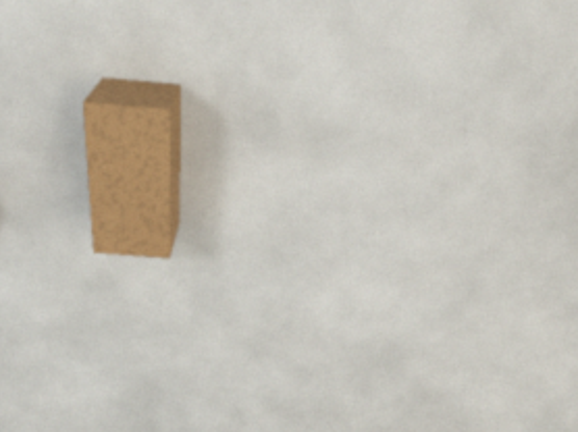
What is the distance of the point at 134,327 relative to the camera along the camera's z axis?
496 millimetres

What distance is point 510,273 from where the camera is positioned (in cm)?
48.1

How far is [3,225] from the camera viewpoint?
1.506 ft

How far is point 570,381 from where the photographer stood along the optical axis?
0.524 m

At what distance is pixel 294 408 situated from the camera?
532 mm

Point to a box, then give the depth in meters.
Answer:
(134, 167), 0.388 meters
